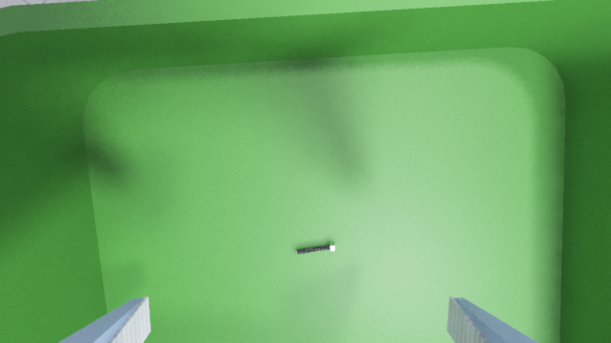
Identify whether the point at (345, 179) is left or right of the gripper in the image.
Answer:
right
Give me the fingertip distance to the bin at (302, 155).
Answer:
85 mm
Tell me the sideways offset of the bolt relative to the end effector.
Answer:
9 mm to the right
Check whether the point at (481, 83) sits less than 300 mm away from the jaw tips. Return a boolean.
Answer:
true
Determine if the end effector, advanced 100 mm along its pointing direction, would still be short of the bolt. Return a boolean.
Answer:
false
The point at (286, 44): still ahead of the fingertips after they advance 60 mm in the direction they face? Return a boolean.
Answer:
false
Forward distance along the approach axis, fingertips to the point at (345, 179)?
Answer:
73 mm
